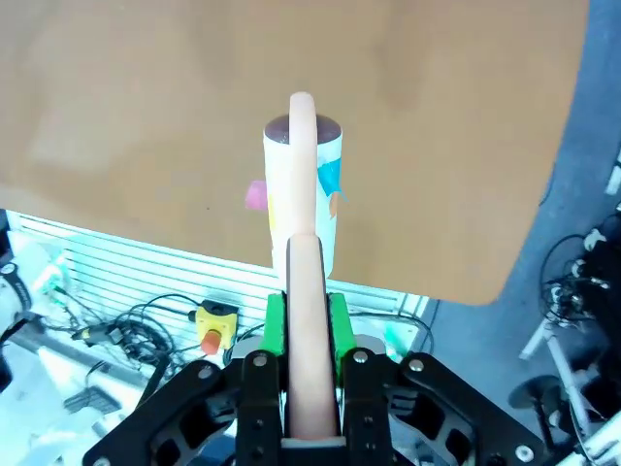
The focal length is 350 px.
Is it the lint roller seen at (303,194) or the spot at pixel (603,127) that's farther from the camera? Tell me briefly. The farther one is the spot at pixel (603,127).
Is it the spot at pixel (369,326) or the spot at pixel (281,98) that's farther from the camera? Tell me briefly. The farther one is the spot at pixel (369,326).
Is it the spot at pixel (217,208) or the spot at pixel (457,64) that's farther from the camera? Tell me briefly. The farther one is the spot at pixel (217,208).
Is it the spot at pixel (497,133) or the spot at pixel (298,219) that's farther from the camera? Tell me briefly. The farther one is the spot at pixel (497,133).
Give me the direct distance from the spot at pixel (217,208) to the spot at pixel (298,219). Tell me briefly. Estimated: 34.5 cm.
